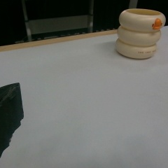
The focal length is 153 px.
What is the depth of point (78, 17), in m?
1.793
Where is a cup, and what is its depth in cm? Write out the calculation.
Pixel: (140, 33)
Endpoints: (117, 30), (160, 37)
Span in pixels = √((160 − 117)² + (37 − 30)²) = 44 px
True span ≈ 10.0 cm
Depth = focal length × true span / span in pixels = 153 × 10.0 / 44 = 34.8 cm
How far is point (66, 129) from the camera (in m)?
0.199
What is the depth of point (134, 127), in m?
0.204
